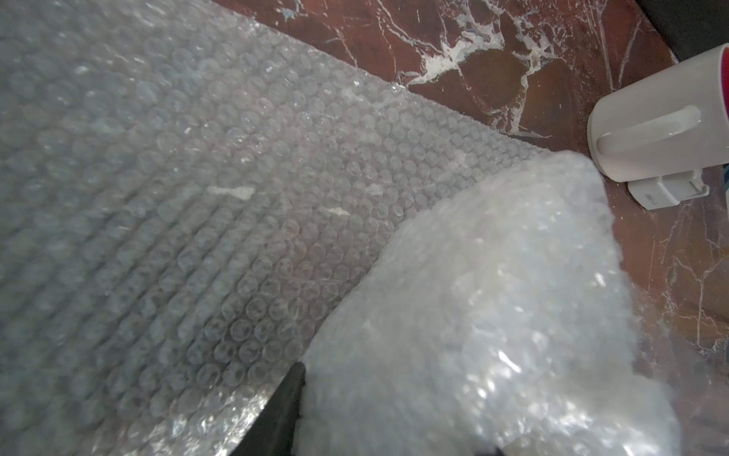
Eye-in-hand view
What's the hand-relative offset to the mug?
right by 21.8 cm, up by 6.6 cm, forward by 13.6 cm
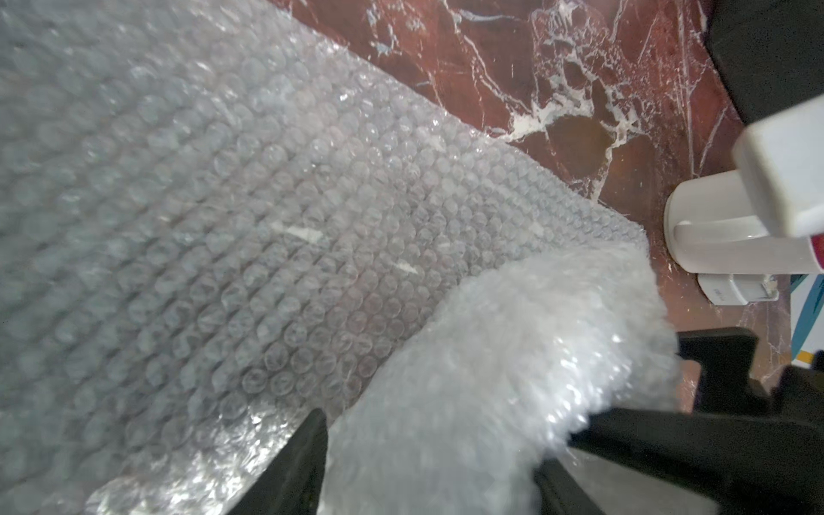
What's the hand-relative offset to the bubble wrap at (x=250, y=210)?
left by 6.6 cm, up by 5.0 cm, forward by 5.2 cm
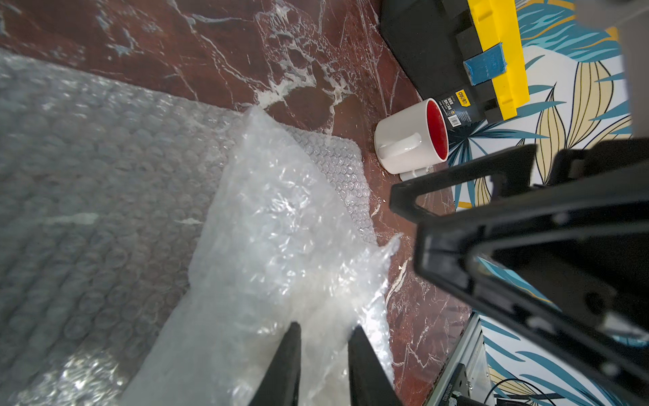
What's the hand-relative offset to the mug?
right by 11.1 cm, up by 2.8 cm, forward by 22.8 cm
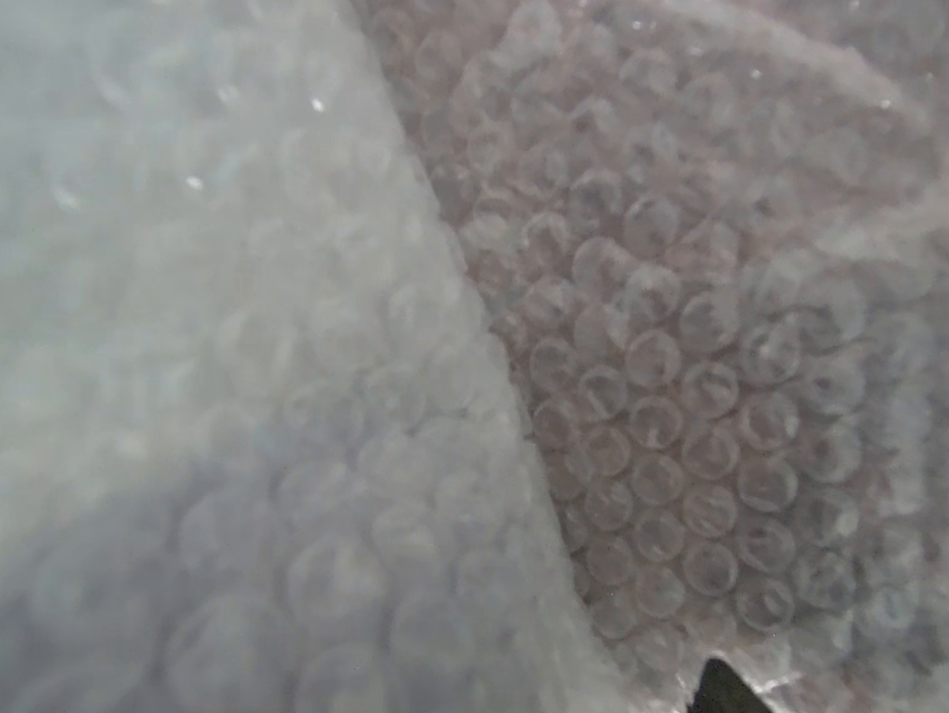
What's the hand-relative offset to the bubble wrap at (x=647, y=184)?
right by 2.6 cm, up by 7.1 cm, forward by 3.8 cm
